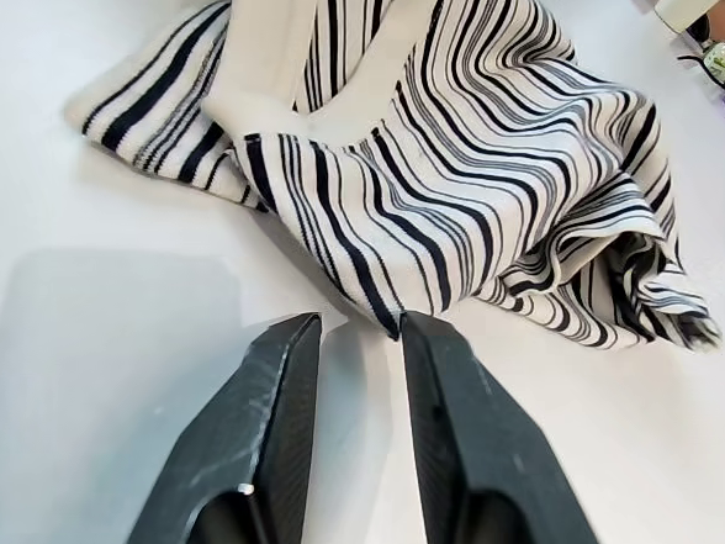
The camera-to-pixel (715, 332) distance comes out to 16 centimeters.
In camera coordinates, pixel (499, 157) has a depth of 17 centimeters.
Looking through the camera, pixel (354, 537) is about 9 centimeters away.
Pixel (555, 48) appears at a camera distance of 22 centimeters.
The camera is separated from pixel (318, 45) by 15 centimeters.
